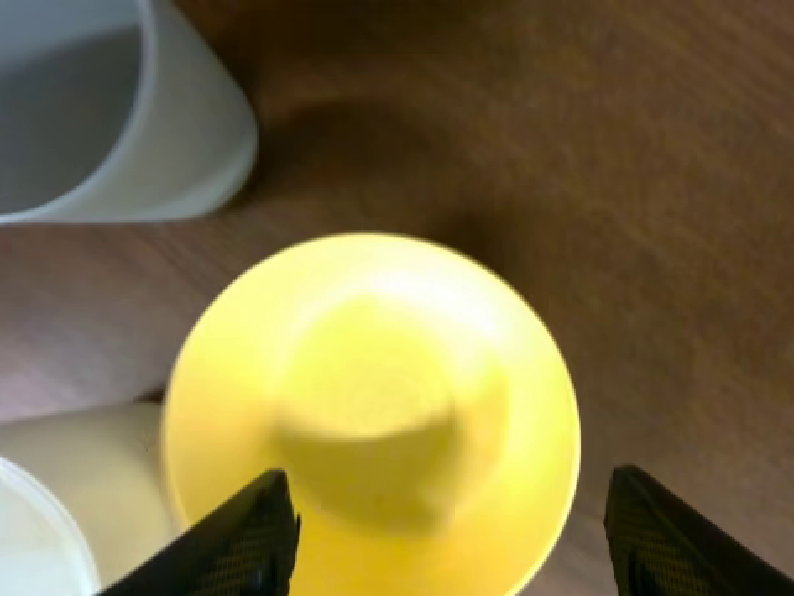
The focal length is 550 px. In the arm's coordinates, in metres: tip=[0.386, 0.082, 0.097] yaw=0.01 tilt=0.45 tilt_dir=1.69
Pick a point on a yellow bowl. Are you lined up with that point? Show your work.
Yellow bowl: pixel (371, 376)
Spot straight below the gripper: (468, 394)
Error right in the image ≈ -0.036 m
Error up in the image ≈ 0.006 m
Image right, in the arm's axes = (cos(yaw), sin(yaw)) = (cos(0.01), sin(0.01)) = (1.000, 0.010)
Image up, in the arm's axes = (-sin(yaw), cos(yaw)) = (-0.010, 1.000)
Move = error right × image right + error up × image up = -0.036 × (1.000, 0.010) + 0.006 × (-0.010, 1.000) = (-0.036, 0.006) m
New position = tip + move = (0.386, 0.082) + (-0.036, 0.006) = (0.350, 0.088) m
Length of the move = √((-0.036)² + 0.006²) = 0.036 m
Lined up (within 0.02 m)? 0.036 ≥ 0.02, so no
